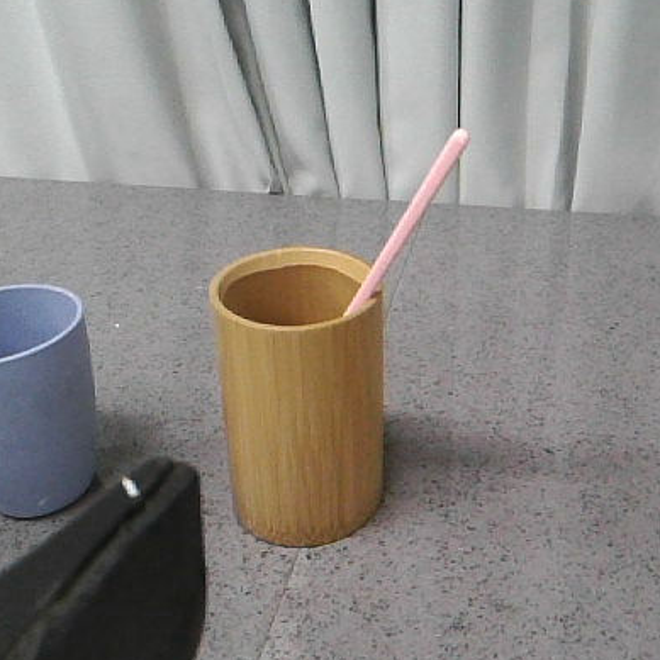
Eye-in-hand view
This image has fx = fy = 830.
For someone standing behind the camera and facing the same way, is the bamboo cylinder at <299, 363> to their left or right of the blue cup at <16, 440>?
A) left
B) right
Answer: B
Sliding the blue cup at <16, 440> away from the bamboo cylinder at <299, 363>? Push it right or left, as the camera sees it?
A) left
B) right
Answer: A
